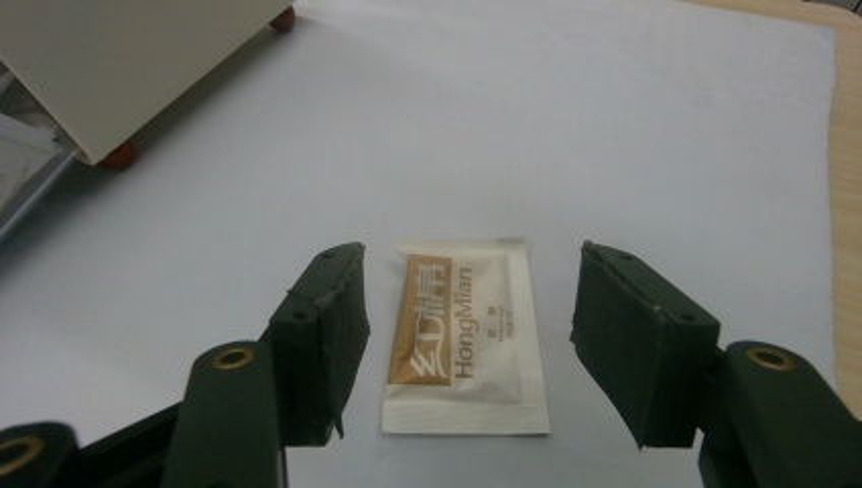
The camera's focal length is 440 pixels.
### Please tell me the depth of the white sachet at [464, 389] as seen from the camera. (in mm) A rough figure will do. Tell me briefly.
139 millimeters or so.

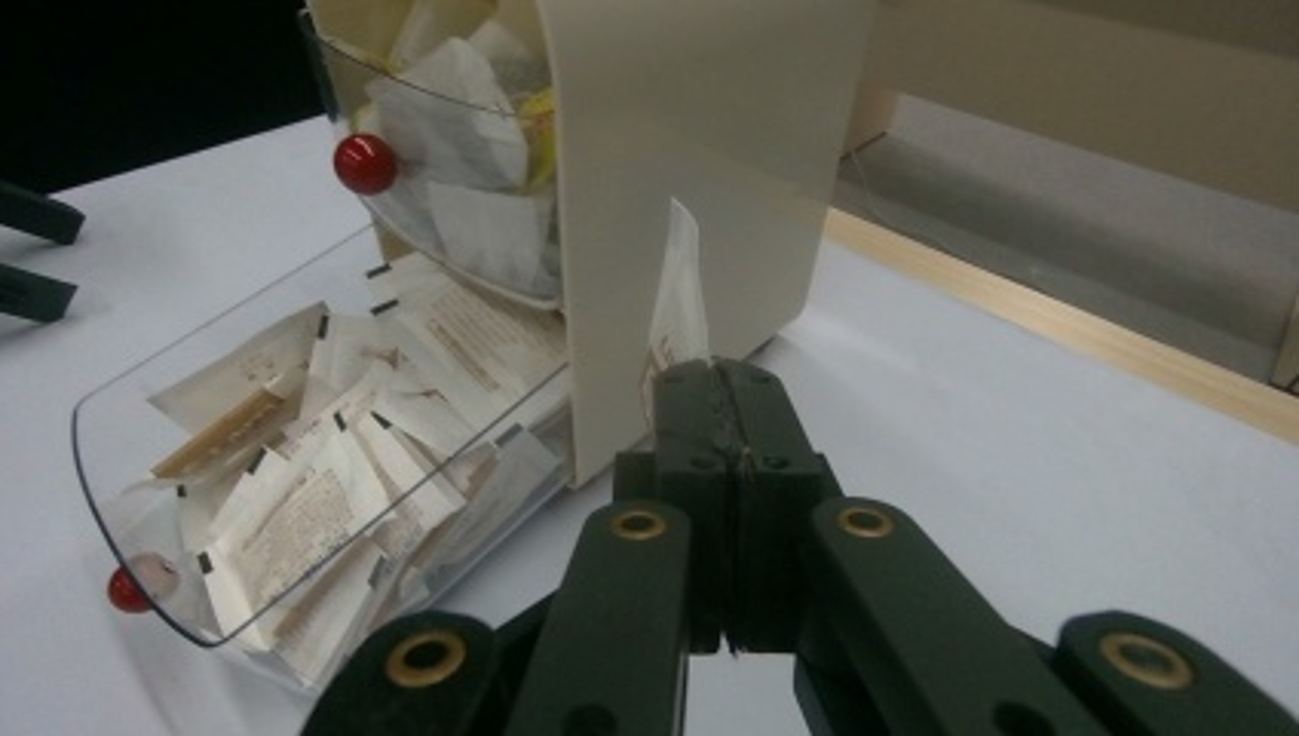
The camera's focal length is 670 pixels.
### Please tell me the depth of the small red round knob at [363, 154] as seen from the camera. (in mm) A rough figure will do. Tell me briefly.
187 millimeters or so.

